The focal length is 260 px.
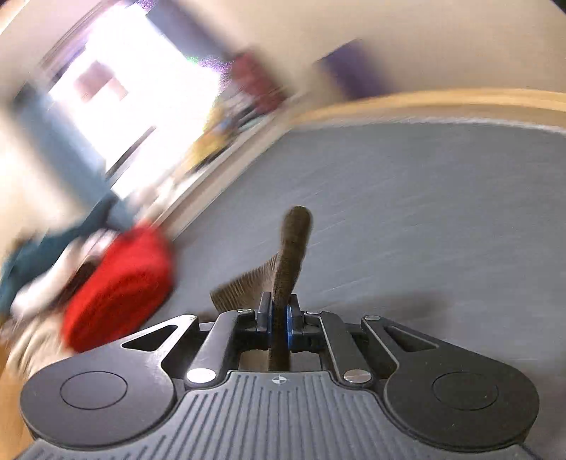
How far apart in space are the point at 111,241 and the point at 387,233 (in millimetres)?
1058

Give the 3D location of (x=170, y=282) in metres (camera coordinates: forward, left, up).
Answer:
(0.866, 0.399, -0.155)

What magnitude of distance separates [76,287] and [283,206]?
0.88 m

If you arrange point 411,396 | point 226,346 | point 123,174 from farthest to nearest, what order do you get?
point 123,174 > point 226,346 > point 411,396

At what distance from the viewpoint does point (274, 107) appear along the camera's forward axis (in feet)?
4.65

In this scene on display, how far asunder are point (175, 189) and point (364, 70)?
1.23 m

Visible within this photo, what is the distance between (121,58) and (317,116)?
1838 mm

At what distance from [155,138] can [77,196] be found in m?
0.76

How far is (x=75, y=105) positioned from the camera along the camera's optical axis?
4.900 ft

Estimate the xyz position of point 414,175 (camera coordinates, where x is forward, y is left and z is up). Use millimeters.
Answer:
(423, -235, 113)

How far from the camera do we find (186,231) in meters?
1.23

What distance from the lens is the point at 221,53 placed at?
1471mm

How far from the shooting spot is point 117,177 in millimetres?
1710

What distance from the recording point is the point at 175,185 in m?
1.50

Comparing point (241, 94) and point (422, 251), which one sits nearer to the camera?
point (422, 251)

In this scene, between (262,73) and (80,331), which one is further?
(262,73)

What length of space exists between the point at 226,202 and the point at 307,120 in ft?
1.66

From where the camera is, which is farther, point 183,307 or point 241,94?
point 241,94

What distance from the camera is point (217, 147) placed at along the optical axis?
4.828 feet

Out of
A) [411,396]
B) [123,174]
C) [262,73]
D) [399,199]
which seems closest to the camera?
[411,396]

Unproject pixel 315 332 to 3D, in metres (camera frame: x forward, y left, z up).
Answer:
(0.092, -0.012, -0.034)

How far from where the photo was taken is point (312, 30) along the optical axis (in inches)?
41.45

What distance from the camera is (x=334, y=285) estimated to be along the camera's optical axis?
384 mm
